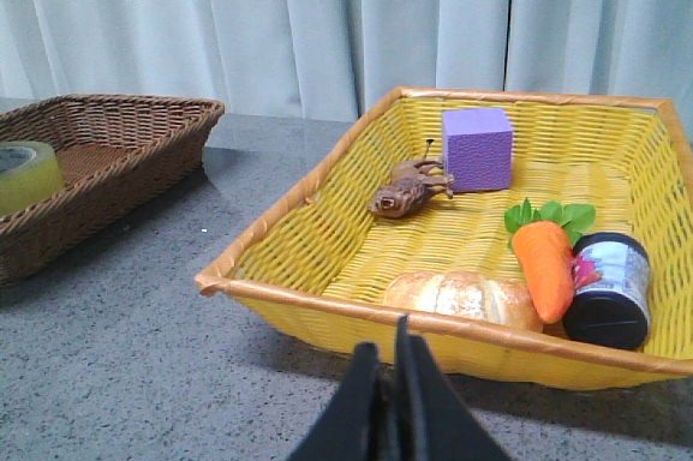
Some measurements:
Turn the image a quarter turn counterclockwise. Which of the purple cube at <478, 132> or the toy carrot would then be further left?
The purple cube

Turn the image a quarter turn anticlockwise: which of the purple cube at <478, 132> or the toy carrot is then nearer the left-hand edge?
The purple cube

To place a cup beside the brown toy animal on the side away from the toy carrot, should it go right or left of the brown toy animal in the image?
Left

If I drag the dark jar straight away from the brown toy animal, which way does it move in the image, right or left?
Right

